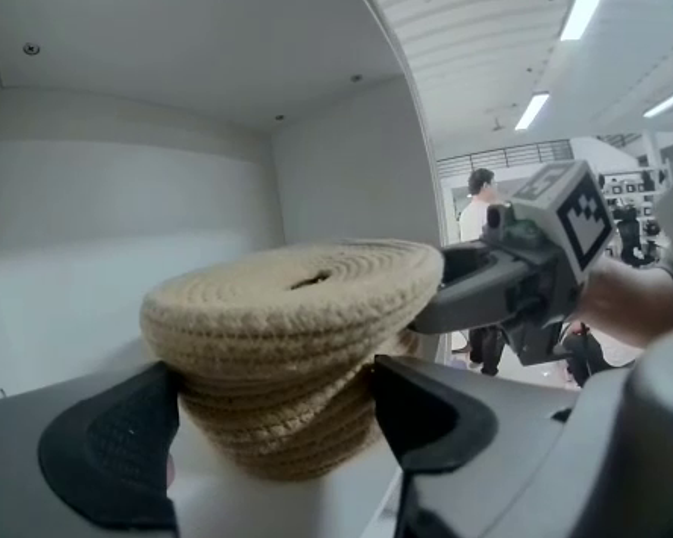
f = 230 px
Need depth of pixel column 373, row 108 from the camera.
26.7 centimeters
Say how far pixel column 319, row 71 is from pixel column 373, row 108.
8.6 centimeters
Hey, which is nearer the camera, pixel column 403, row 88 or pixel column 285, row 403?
Pixel column 285, row 403
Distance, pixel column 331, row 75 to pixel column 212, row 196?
21.6 centimeters
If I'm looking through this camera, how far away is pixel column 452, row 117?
308.5 centimeters
